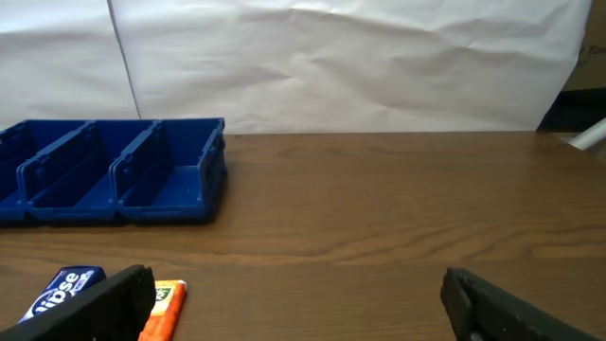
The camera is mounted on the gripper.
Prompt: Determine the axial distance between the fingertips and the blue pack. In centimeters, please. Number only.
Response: 11.9

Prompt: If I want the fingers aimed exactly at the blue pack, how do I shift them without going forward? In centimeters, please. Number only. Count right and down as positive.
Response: -20.4, 13.8

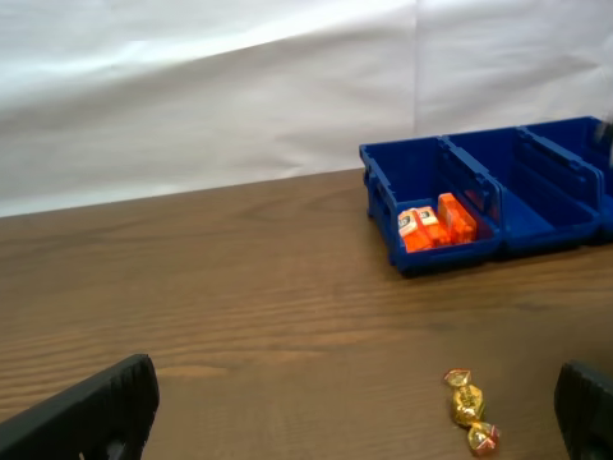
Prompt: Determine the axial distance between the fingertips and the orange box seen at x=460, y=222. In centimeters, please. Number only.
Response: 30.1

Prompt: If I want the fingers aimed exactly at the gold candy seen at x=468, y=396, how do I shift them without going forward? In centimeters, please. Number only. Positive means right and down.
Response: 7.0, 14.1

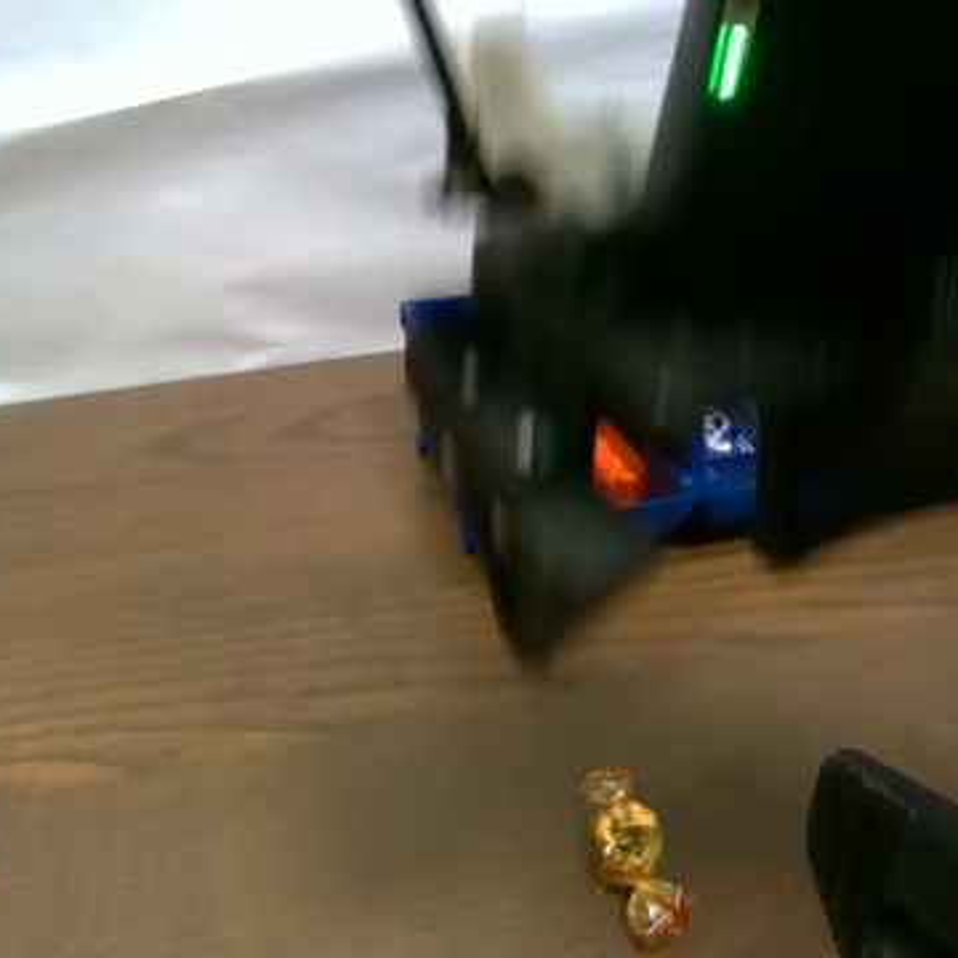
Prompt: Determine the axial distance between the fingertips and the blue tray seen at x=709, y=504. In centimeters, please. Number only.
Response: 27.4

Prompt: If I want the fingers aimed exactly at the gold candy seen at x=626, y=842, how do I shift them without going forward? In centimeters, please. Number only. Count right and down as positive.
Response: 7.0, 14.3

